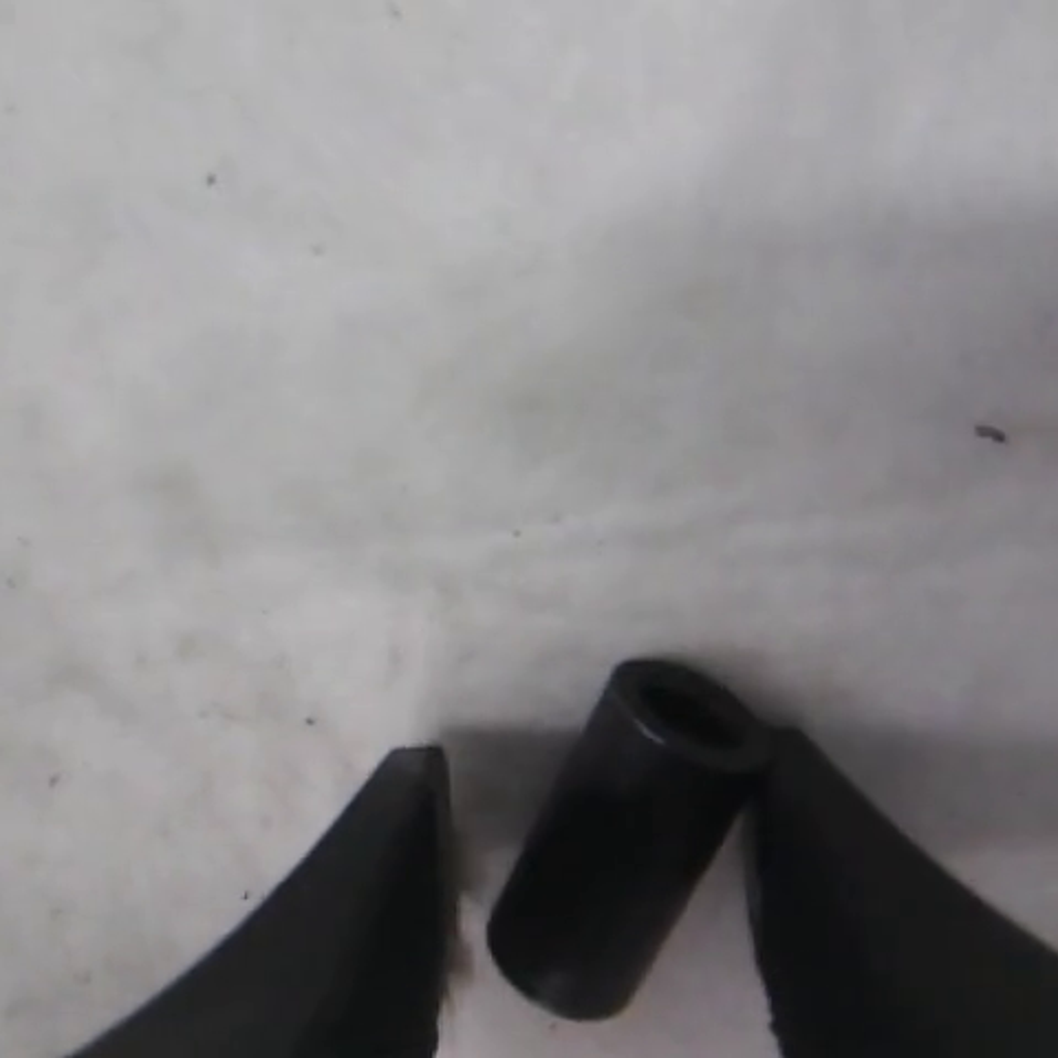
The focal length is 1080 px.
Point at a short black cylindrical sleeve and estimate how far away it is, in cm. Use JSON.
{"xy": [627, 838], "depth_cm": 10.9}
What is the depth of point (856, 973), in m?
0.079
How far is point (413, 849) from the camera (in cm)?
9.6
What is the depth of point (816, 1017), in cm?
9.3
